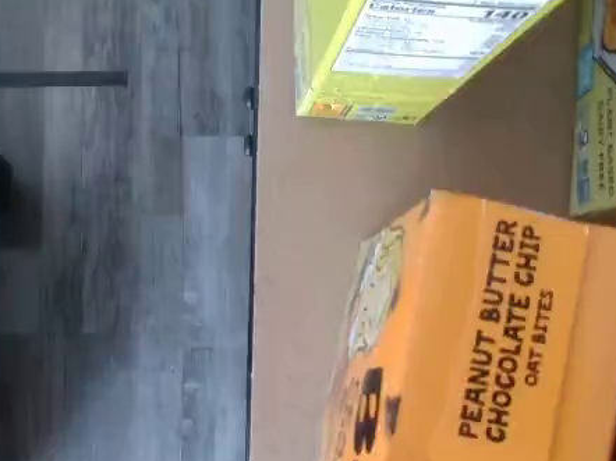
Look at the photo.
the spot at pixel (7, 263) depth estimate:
95.3 centimeters.
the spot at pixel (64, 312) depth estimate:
95.2 centimeters.
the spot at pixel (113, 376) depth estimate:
94.9 centimeters.
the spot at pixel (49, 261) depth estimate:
95.4 centimeters.
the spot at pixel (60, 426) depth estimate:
94.4 centimeters.
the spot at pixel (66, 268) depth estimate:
95.5 centimeters.
